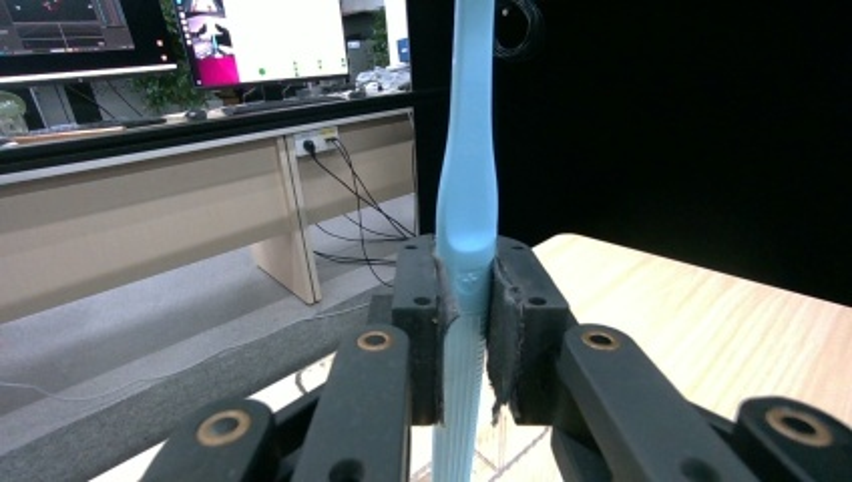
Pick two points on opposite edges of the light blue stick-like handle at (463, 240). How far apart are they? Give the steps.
Real span ≈ 1.2 cm
Endpoints: (436, 240), (494, 241)
Span in pixels = √((494 - 436)² + (241 - 240)²) = 58 px
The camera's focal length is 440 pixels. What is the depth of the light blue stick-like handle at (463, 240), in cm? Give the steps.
Depth = focal length · real span / span in pixels = 440 · 1.2 / 58 = 9.1 cm
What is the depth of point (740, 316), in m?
0.422
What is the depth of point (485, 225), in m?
0.088
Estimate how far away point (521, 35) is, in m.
1.205
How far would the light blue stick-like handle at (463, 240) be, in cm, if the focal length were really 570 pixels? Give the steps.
Depth = focal length · real span / span in pixels = 570 · 1.2 / 58 = 11.8 cm
